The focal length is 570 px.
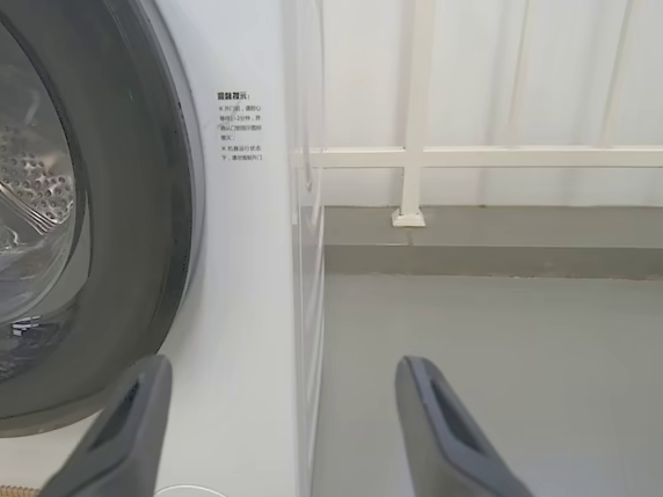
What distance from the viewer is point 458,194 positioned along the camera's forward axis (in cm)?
131.7

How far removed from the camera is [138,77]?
32.3 centimetres

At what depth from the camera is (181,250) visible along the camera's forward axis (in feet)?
1.212

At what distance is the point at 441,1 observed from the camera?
110.5cm

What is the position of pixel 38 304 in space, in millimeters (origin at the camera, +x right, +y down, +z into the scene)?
(-236, 45, 433)

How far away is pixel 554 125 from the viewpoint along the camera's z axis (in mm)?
1204

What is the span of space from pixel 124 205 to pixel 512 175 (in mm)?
1083

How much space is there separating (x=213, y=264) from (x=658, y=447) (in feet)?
2.157

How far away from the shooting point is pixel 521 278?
120.3 cm

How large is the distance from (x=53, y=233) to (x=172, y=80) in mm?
190

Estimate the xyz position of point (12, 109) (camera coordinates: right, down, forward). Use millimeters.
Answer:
(-238, -105, 403)

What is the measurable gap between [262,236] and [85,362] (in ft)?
0.545

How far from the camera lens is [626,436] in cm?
77.7

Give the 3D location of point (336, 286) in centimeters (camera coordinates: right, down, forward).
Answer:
(1.0, 7.9, 116.2)

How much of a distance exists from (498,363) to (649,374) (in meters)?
0.219

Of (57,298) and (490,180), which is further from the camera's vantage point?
(490,180)

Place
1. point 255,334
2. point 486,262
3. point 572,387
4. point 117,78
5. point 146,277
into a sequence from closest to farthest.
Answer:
point 117,78
point 146,277
point 255,334
point 572,387
point 486,262

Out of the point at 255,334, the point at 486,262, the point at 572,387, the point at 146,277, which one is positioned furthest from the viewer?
the point at 486,262

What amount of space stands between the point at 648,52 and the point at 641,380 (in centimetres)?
63.5

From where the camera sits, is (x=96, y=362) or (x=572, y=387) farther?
(x=572, y=387)

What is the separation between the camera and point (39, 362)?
1.373 feet

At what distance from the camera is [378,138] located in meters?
1.191

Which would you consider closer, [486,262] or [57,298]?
[57,298]
